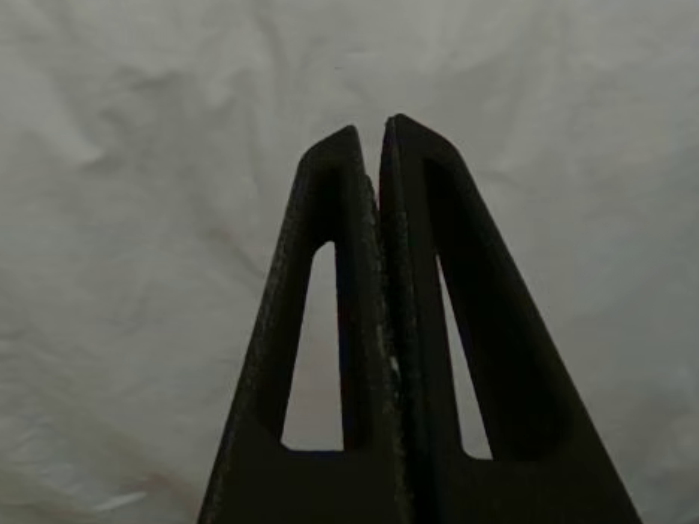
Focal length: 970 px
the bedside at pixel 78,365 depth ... 51.9 centimeters
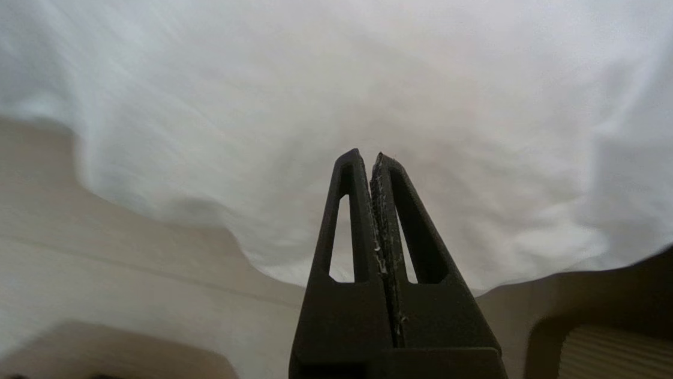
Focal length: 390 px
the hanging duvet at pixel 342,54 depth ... 15.6 centimeters
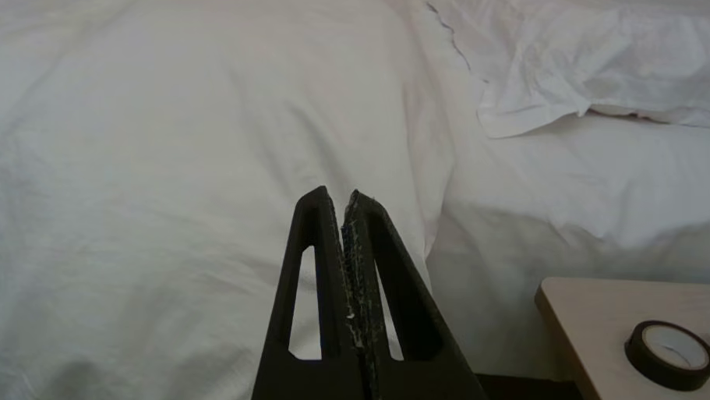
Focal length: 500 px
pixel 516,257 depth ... 50.5 centimeters
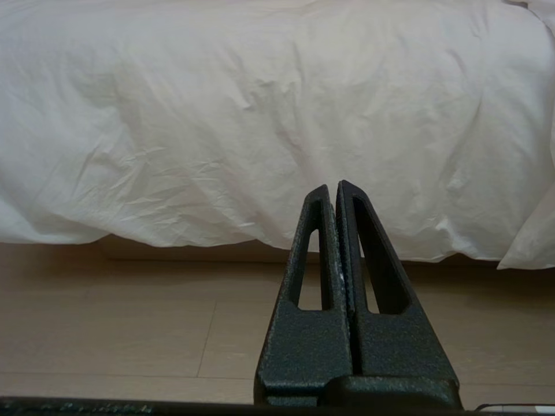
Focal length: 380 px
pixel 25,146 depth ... 68.0 centimeters
